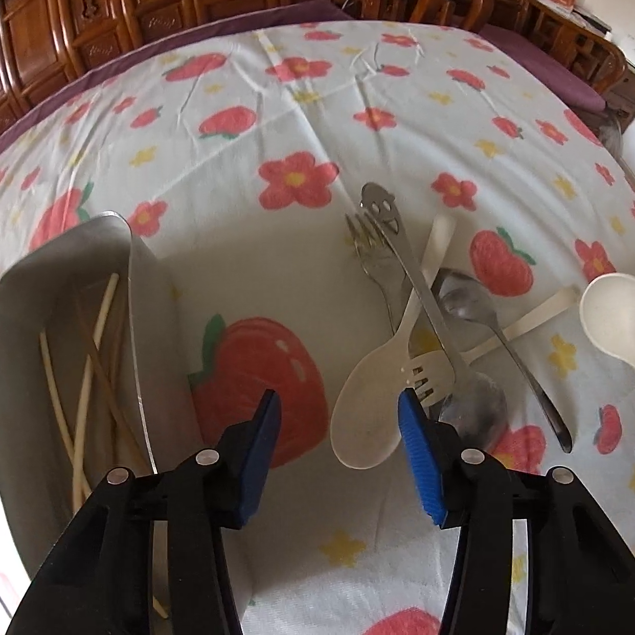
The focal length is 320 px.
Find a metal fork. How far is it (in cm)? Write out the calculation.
Location: (379, 262)
Opposite edges: (367, 274), (398, 260)
Apparent span = √((398 − 367)² + (274 − 260)²) = 34 px
Real span ≈ 1.9 cm
Distance = focal length × real span ÷ apparent span = 320 × 1.9 ÷ 34 = 17.9 cm
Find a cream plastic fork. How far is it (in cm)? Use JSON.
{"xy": [430, 366], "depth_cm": 14.8}
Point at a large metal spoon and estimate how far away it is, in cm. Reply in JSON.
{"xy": [475, 409], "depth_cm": 13.8}
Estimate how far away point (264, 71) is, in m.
0.247
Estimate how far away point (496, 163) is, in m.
0.216
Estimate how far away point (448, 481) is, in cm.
7.0
